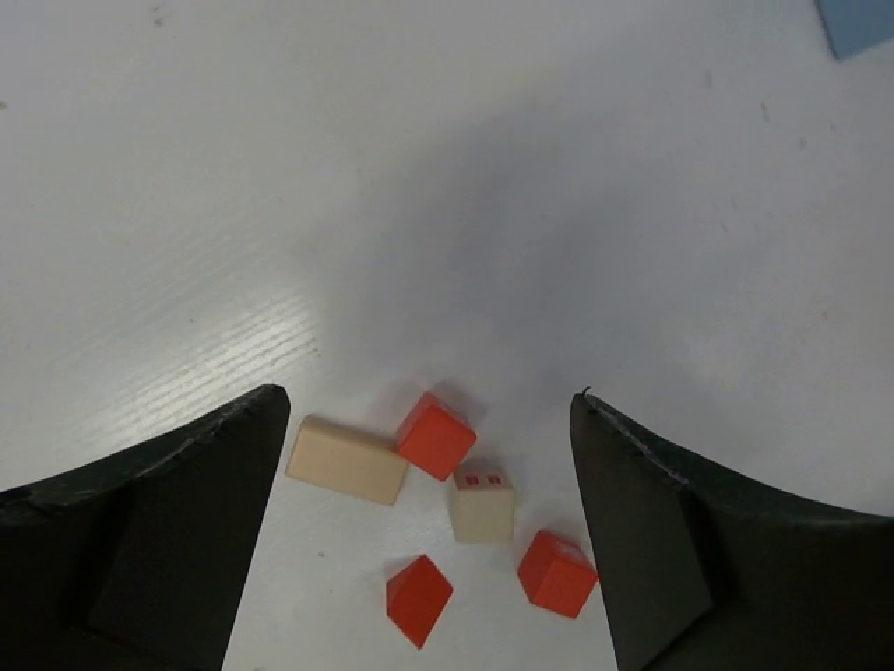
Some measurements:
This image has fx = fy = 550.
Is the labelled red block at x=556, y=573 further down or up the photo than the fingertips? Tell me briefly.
In the photo, the labelled red block at x=556, y=573 appears further down.

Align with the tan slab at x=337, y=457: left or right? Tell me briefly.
Left.

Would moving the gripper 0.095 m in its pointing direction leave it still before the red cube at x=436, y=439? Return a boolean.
false

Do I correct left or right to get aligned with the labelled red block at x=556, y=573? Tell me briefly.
Right!

